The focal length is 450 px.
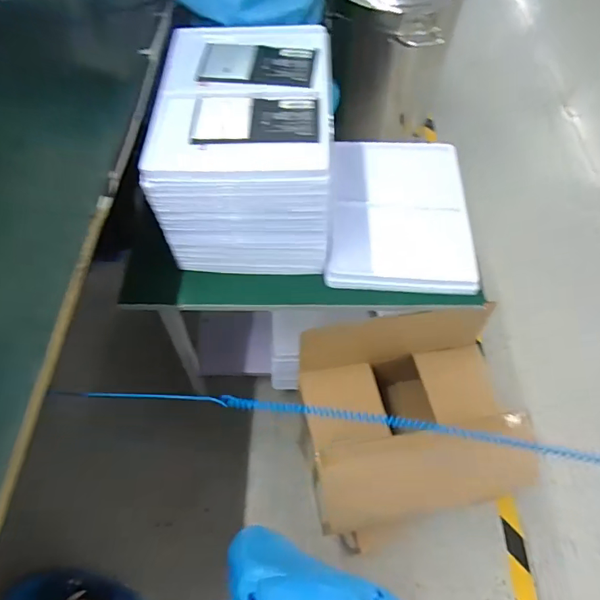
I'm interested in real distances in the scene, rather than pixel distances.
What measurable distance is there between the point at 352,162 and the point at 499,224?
836mm

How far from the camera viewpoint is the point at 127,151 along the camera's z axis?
0.589 metres

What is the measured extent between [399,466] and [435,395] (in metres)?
0.310

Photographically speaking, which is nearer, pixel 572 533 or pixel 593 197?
pixel 572 533

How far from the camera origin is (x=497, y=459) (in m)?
1.060

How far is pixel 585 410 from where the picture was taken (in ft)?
4.200

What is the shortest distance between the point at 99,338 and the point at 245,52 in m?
0.750

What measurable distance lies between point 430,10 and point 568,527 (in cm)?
141.8

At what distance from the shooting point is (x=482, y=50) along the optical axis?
2.263m

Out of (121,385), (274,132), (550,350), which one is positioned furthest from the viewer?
(550,350)

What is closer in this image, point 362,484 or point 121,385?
point 362,484

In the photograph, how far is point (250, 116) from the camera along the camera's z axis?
0.633m

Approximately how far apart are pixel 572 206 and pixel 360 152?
0.895 meters

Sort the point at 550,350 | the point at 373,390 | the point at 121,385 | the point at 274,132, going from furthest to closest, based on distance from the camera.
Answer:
the point at 550,350 > the point at 121,385 > the point at 373,390 > the point at 274,132

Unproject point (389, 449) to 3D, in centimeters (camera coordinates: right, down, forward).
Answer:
(20.3, 34.1, 103.5)

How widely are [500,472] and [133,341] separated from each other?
95.4cm

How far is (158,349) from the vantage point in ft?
4.058

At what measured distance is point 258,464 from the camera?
41.34 inches

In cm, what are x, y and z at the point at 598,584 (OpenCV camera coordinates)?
(62.1, 59.2, 94.4)

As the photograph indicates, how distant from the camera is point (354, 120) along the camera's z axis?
5.017ft

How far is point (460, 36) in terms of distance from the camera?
7.582 ft

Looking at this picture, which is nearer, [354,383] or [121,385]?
[354,383]

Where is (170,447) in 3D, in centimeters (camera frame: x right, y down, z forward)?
(-29.5, 33.7, 103.6)
